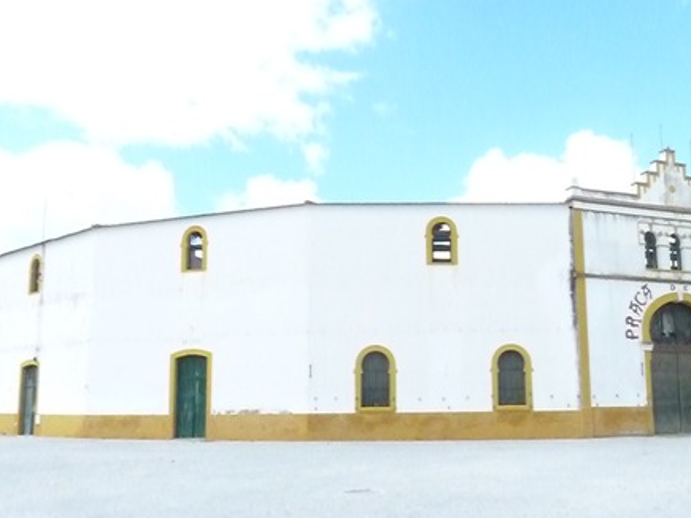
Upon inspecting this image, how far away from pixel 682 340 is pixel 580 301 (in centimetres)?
450

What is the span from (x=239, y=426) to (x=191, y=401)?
2052 millimetres

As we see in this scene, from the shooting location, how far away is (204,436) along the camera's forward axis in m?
23.7

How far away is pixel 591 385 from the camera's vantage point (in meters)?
22.3

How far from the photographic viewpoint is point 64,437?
25040 mm

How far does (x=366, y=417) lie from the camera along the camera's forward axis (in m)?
21.9

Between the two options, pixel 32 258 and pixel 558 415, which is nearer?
pixel 558 415

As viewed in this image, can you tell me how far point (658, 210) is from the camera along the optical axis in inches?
965

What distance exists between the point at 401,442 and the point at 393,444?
0.64 metres

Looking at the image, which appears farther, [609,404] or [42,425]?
[42,425]

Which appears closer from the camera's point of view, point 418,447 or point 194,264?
point 418,447

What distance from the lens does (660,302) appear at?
77.9 ft

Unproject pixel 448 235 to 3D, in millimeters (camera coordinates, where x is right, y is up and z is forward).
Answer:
(3347, 747, 23574)

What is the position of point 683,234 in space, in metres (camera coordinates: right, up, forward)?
(11.79, 0.88, 24.71)

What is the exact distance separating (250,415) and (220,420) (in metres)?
1.07

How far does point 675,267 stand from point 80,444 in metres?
20.1

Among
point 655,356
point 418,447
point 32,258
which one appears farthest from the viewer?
point 32,258

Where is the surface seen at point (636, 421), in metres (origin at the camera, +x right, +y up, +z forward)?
(9.27, -5.19, 22.47)

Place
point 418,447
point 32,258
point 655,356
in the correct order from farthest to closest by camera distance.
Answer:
point 32,258
point 655,356
point 418,447

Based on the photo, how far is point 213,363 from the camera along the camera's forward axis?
932 inches

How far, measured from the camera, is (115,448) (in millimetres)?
20164

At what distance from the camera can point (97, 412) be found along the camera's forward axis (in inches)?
974

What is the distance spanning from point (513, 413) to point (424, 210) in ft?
23.0
